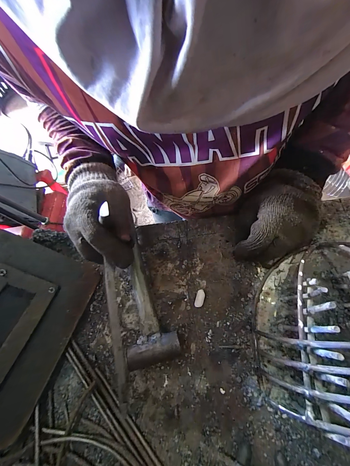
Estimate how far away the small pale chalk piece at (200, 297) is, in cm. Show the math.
Opposite edges: (202, 289), (197, 308)
Real size ≈ 2.8 cm
Size in the image = √((202 − 197)² + (308 − 289)²) = 20 px
Focal length ≈ 200 px
Distance from the camera = focal length × real size / size in the image = 200 × 2.8 / 20 = 28.0 cm
